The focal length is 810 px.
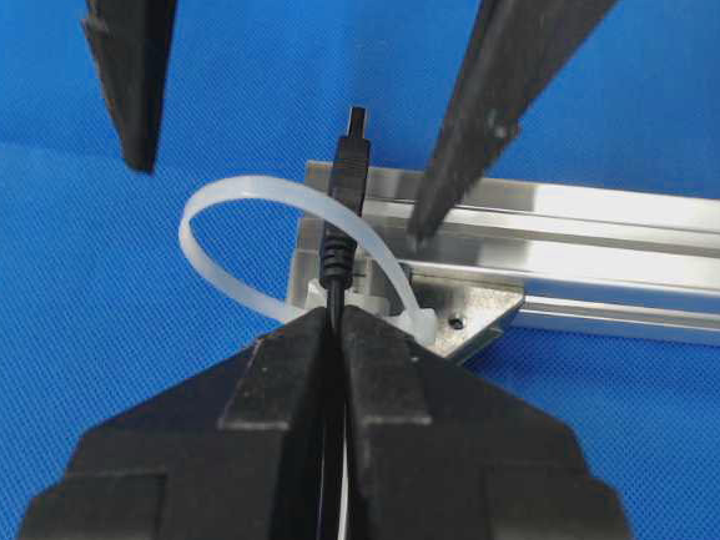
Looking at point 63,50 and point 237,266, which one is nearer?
point 237,266

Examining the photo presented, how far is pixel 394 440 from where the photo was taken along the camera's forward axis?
0.088 meters

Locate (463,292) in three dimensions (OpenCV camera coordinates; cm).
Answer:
(2.5, 0.5, 19.7)

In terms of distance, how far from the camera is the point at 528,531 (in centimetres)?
7.6

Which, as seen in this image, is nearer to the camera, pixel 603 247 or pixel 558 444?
pixel 558 444

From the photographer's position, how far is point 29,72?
0.256m

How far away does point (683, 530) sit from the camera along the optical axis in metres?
0.195

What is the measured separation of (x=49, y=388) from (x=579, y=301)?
13.6 cm

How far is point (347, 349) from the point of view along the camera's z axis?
0.123 m

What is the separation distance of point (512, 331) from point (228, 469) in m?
0.147

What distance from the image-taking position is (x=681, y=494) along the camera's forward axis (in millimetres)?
199

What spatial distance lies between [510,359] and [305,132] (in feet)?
0.308

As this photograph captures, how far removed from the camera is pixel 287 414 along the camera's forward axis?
10.1 cm

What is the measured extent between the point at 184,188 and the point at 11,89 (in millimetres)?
68

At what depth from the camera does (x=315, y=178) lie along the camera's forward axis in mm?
210

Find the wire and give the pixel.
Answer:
(343, 247)

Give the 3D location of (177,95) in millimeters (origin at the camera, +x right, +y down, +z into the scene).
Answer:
(-57, -55, 255)

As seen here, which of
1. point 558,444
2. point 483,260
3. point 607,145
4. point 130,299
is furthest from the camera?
point 607,145
